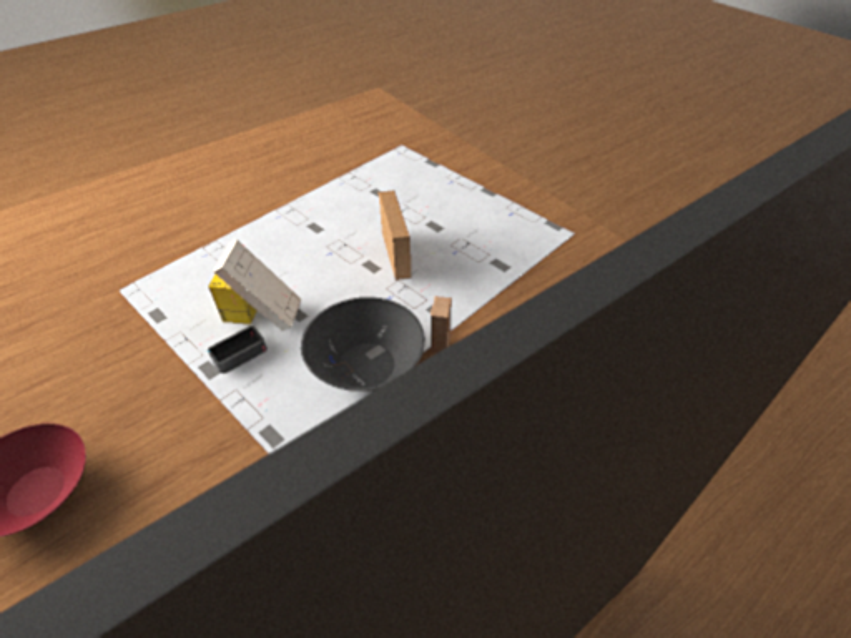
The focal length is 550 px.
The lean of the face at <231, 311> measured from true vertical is 0°.
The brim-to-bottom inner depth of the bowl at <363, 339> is 5 cm.
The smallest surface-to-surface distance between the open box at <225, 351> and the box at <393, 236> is 23 cm.
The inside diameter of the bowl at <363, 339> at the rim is 16 cm.
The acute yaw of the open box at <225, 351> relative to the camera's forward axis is 51°.
